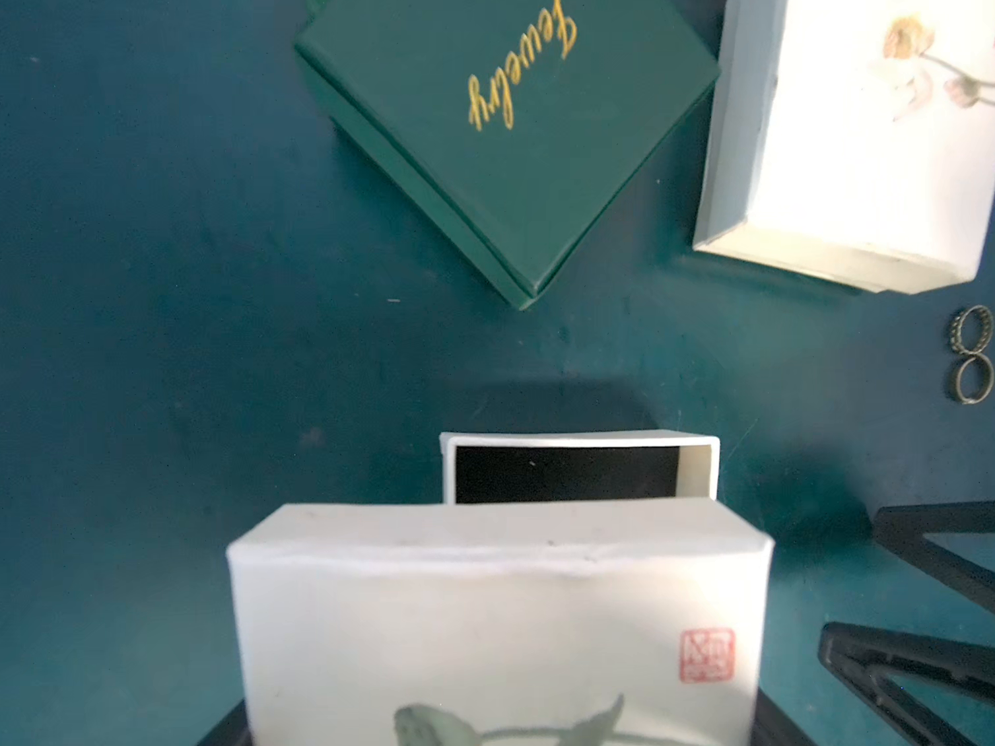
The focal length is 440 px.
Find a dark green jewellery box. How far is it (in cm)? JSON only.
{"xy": [508, 97], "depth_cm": 11.7}
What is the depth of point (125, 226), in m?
0.135
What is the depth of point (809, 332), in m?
0.175
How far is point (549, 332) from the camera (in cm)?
15.8
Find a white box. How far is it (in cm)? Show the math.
Pixel: (508, 642)
Opposite edges: (239, 639), (761, 639)
Size in the image = 761 - 239 = 522 px
True size ~ 7.7 cm
Distance = focal length * true size / size in the image = 440 * 7.7 / 522 = 6.5 cm
